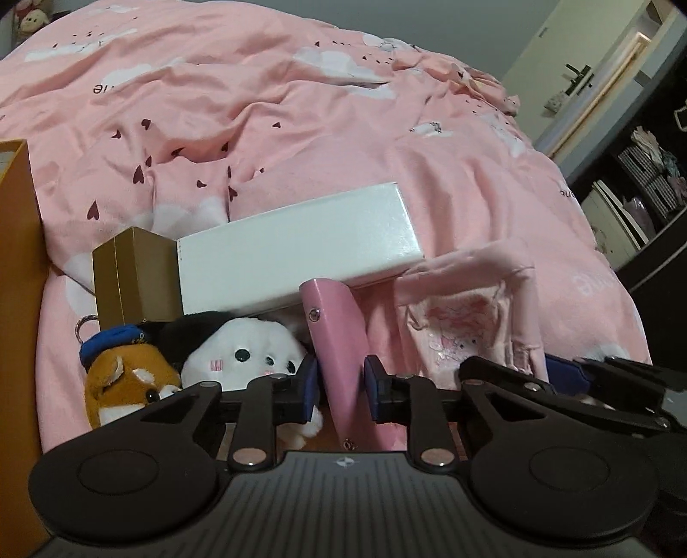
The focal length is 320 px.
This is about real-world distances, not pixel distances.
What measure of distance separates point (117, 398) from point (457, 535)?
15.2 centimetres

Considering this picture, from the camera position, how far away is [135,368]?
133mm

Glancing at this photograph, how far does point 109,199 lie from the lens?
18.1 cm

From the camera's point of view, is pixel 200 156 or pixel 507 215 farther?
pixel 200 156

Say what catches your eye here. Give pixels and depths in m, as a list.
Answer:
- long white box (300, 253): 0.199 m
- pink notebook (335, 334): 0.147 m
- brown dog plush (129, 386): 0.125 m
- white plush (244, 356): 0.158 m
- gold box (133, 274): 0.158 m

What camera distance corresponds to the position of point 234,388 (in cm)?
14.5

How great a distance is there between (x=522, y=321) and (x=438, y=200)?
0.368 feet

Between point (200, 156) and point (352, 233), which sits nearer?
point (352, 233)

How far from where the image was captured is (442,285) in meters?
0.181

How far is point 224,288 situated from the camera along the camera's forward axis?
0.190 metres

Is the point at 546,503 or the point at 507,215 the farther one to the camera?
the point at 507,215

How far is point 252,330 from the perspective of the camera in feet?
0.542

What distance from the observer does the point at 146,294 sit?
0.526 feet

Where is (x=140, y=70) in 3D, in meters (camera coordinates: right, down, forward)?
(-0.283, -0.298, 0.293)

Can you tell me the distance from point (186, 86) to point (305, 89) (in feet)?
0.576

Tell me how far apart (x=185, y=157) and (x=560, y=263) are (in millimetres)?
325

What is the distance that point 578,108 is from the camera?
128.2 centimetres

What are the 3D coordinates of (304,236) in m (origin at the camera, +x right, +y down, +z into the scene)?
(-0.026, -0.032, 0.202)
